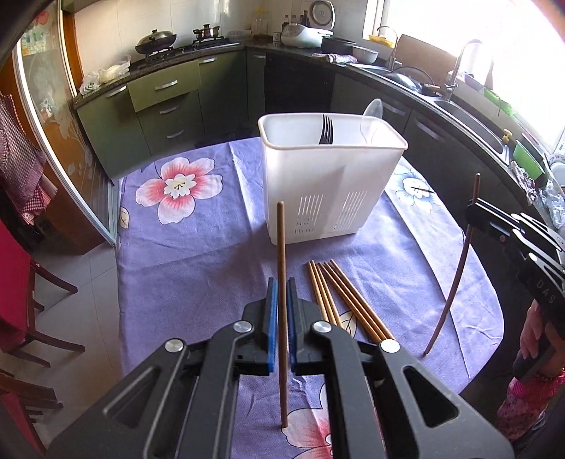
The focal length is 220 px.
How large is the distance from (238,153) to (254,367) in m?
0.40

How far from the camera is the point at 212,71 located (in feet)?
3.80

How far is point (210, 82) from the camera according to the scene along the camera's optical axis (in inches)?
47.95

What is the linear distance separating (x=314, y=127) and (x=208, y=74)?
1.48 meters

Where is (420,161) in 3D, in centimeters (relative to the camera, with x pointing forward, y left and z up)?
(65.6, -52.1, 26.0)

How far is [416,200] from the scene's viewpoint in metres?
0.36

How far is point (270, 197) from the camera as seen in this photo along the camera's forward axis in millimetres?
212

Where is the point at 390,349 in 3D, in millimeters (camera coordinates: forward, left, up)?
(62, -39, -42)

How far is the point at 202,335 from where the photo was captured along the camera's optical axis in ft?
0.71

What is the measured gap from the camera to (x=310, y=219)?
0.816 feet

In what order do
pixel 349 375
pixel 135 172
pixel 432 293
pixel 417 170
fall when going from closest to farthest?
pixel 349 375 → pixel 432 293 → pixel 135 172 → pixel 417 170

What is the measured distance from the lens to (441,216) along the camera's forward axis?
1.108ft

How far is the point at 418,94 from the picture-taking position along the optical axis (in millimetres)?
591

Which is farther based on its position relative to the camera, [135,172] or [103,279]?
[103,279]

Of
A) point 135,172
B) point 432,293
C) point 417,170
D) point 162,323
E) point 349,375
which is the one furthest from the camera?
point 417,170

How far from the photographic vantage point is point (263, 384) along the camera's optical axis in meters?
0.19

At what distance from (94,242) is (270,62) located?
61.89 inches

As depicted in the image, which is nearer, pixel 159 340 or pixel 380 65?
pixel 159 340

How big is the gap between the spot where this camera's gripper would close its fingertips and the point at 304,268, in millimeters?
145

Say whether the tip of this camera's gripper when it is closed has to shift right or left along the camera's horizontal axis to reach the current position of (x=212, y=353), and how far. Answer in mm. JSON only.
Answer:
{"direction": "left", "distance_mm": 23}

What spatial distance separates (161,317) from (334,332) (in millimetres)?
233

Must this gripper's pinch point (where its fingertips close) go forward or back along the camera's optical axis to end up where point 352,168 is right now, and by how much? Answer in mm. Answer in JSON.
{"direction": "forward", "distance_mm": 58}

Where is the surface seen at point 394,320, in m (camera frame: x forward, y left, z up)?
(0.233, -0.145, -0.113)

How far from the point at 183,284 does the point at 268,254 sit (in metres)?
0.12

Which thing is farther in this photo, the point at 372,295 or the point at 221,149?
the point at 221,149

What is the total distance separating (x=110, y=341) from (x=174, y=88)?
1517mm

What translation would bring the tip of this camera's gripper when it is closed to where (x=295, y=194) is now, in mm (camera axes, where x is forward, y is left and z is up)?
(77, -14, 71)
